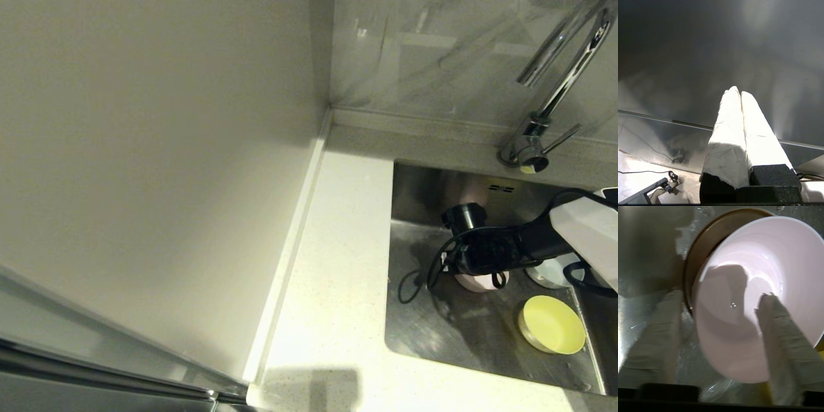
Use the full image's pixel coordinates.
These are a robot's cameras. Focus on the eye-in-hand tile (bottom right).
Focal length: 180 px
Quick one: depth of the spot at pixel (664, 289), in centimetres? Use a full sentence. In camera coordinates, the spot at pixel (664, 289) has a depth of 15.2 cm.
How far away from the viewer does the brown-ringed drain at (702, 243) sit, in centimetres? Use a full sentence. The brown-ringed drain at (702, 243) sits 15.4 cm from the camera.
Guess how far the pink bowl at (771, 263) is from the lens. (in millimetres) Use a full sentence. The pink bowl at (771, 263) has a depth from the camera of 186 mm.
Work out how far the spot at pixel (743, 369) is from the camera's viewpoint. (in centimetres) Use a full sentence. Relative to the camera, the spot at pixel (743, 369) sits at a depth of 17.0 cm.
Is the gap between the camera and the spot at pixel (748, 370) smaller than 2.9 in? no
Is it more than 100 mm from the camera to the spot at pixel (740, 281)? yes
